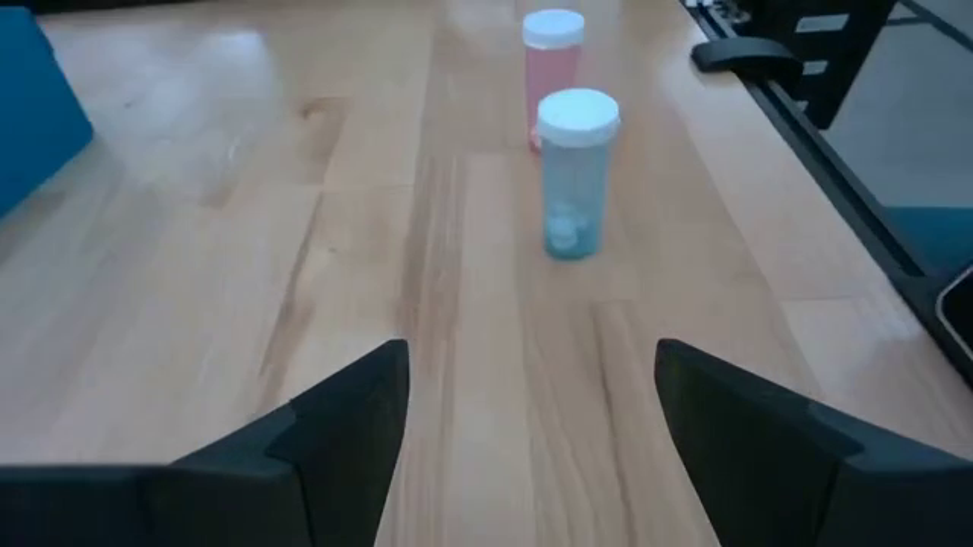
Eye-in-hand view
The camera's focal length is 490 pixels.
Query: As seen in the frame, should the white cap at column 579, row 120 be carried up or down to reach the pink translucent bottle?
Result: Up.
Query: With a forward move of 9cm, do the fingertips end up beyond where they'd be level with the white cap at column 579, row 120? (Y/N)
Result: Y.
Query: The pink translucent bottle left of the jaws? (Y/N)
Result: N.
